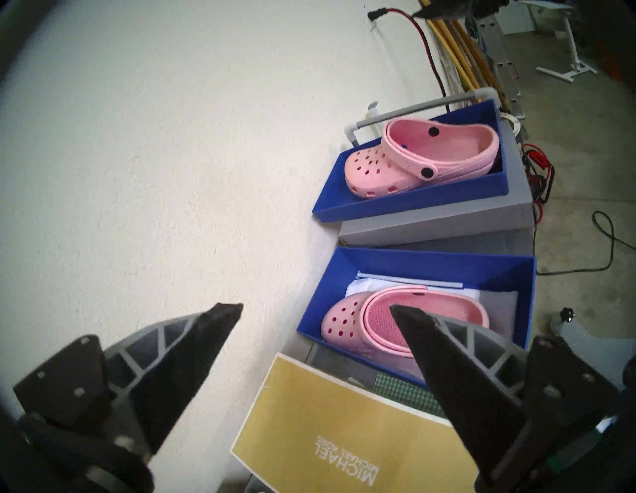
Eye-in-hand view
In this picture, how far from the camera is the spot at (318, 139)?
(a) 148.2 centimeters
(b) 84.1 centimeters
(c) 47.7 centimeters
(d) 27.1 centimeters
(c)

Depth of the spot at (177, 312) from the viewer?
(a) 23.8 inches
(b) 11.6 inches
(b)

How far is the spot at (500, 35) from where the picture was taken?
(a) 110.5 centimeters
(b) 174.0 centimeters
(a)

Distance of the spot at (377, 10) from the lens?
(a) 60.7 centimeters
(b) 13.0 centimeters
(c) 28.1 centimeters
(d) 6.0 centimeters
(a)

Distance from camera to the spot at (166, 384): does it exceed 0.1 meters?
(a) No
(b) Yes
(a)

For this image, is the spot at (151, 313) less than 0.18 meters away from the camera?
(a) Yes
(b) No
(b)

